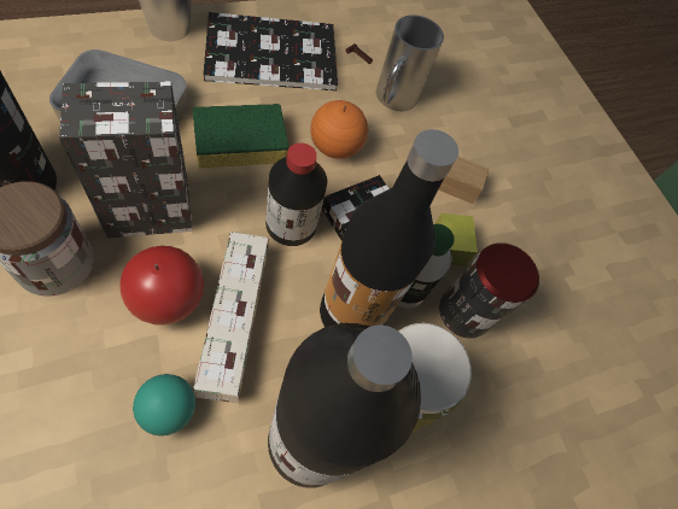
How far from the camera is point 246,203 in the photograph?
25.25 inches

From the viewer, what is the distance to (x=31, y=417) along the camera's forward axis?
494mm

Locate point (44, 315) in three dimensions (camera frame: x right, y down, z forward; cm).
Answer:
(-31.0, 6.4, 53.9)

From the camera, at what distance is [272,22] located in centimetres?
78.0

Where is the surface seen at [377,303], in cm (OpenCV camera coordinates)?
(3.5, 4.5, 47.3)

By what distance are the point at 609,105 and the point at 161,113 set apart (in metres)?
1.871

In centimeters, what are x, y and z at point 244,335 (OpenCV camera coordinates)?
(-9.7, 8.3, 52.6)

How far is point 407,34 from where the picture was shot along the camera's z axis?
27.88 inches

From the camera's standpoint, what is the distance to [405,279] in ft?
1.417

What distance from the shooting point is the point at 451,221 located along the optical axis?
63.3 cm

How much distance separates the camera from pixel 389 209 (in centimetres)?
38.7

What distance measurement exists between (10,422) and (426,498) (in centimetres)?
41.1

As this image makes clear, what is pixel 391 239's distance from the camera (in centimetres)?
39.6

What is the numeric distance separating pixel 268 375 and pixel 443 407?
20.0 cm

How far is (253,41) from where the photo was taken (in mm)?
755

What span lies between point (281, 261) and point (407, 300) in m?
0.155
